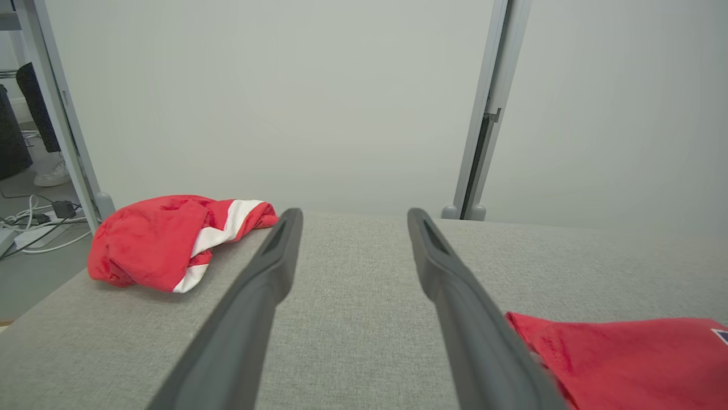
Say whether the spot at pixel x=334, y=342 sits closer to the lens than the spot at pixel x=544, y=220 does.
Yes
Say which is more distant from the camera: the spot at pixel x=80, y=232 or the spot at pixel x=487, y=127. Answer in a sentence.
That would be the spot at pixel x=80, y=232.
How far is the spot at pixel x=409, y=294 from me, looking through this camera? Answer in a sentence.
Its depth is about 0.277 metres.
